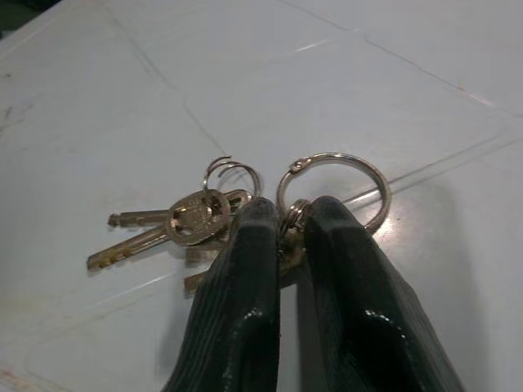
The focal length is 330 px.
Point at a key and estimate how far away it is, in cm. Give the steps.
Position in the image: (200, 216)
Edges: (94, 269), (228, 202)
Size in pixels = √((228 - 94)² + (269 - 202)²) = 150 px
Actual size ≈ 5.2 cm
Depth = focal length · actual size / size in pixels = 330 · 5.2 / 150 = 11.4 cm
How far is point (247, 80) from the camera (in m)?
0.182
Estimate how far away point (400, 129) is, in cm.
13.8
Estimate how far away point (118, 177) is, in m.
0.147
